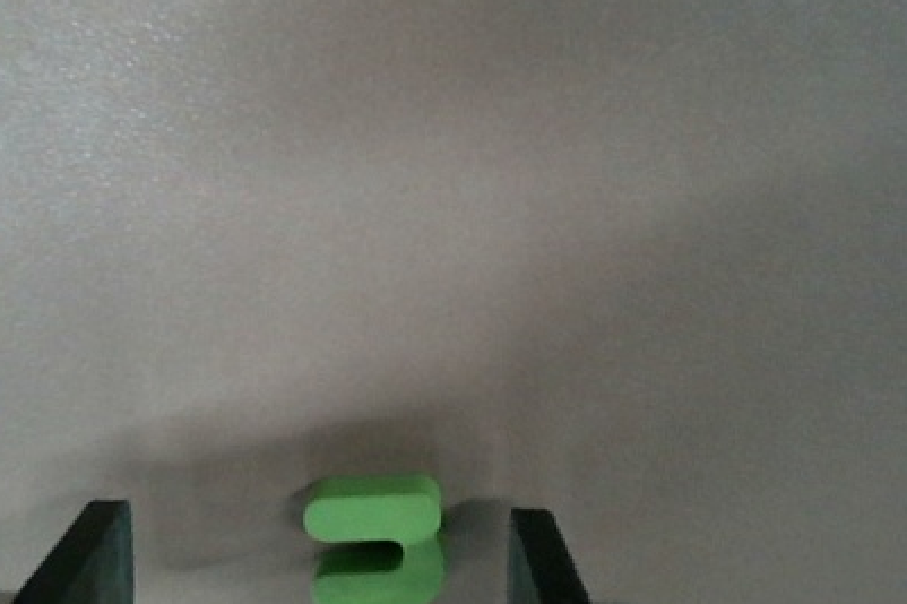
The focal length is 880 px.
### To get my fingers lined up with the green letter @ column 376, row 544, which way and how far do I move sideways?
0.011 meters right

